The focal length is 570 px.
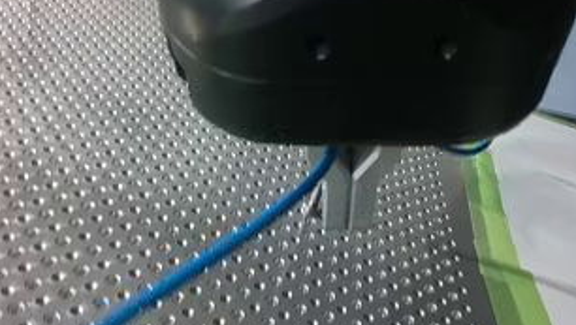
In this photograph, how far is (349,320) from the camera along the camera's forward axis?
0.385 m

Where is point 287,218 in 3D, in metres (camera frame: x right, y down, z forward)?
(-0.001, 0.046, 0.460)

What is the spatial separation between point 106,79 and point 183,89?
0.244 ft

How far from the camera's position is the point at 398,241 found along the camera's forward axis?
1.575 ft

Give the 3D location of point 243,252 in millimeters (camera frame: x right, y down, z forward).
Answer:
(-32, 65, 412)

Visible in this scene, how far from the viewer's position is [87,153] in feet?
1.505

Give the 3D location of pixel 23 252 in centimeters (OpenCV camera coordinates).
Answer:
(-16.2, 5.6, 35.6)

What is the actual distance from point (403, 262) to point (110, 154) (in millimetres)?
253

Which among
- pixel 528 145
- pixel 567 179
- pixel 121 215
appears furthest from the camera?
pixel 528 145

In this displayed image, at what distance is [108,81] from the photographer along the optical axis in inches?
22.08

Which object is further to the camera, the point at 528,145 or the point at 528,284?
the point at 528,145

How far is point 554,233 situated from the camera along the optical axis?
1.887ft

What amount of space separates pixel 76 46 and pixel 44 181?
0.770ft

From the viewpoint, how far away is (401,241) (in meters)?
0.481

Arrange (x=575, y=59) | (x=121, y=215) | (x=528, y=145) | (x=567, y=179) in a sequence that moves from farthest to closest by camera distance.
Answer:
(x=575, y=59) → (x=528, y=145) → (x=567, y=179) → (x=121, y=215)

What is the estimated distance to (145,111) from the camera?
53.7 cm

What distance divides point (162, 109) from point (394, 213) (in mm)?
237

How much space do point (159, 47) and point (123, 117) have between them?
169 mm

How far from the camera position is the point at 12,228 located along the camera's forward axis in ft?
1.213

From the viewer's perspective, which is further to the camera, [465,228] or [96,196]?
[465,228]

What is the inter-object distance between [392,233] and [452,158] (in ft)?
0.647

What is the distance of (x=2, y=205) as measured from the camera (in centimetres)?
38.3

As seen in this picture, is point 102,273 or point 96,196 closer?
point 102,273
